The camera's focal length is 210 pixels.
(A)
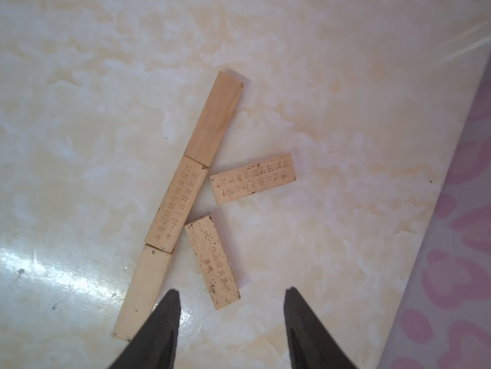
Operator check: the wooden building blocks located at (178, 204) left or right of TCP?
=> left
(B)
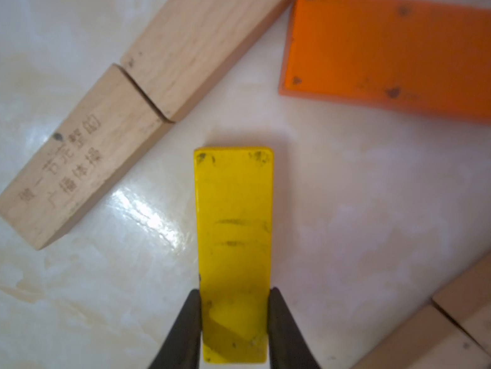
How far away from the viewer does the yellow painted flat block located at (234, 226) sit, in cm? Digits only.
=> 8
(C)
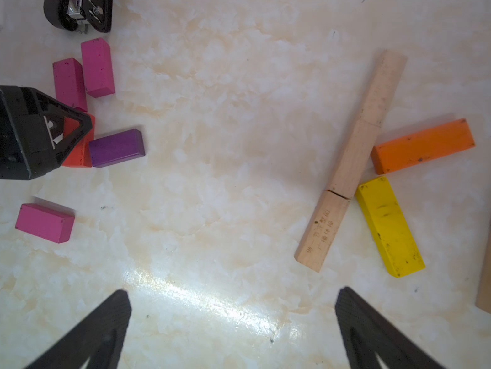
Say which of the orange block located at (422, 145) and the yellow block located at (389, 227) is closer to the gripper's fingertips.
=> yellow block
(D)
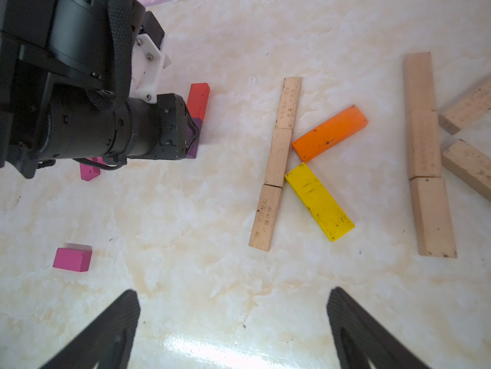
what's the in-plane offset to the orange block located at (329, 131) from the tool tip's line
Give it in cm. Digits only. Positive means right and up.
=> 13, 2
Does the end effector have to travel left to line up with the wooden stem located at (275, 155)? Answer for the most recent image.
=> no
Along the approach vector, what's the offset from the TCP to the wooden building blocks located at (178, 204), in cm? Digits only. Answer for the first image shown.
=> 9
